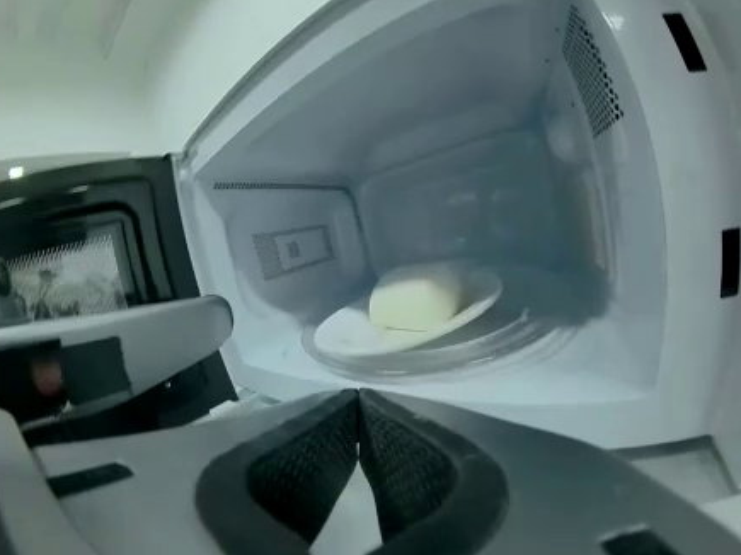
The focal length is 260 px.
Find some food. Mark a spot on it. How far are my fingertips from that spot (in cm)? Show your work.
Where the fingertips would meet: at (344, 388), depth ≈ 10.7 cm
Food: at (414, 297), depth ≈ 17.4 cm
Ahead = object depth − fingertip depth = 17.4 − 10.7 = 6.7 cm
Right of the fingertips ≈ 4.4 cm
Down from the fingertips ≈ -3.3 cm
Distance = √(ahead² + right² + down²) = √(6.7² + 4.4² + (-3.3)²) = 8.7 cm
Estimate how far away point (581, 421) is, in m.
0.080
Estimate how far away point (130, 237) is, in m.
0.168
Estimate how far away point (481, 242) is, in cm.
32.8
